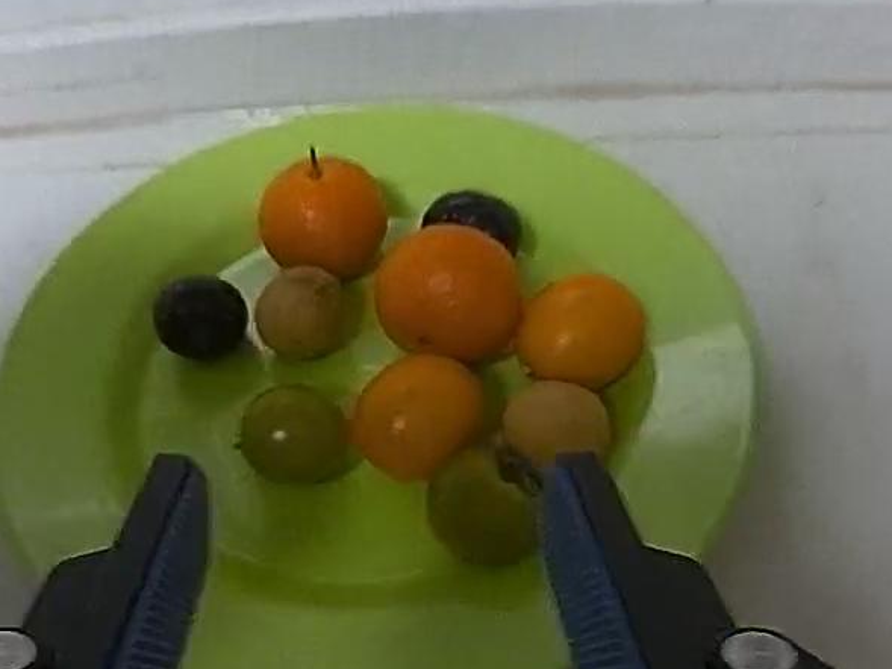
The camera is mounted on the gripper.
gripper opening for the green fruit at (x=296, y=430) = 29 mm
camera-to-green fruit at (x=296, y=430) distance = 230 mm
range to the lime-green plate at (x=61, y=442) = 245 mm
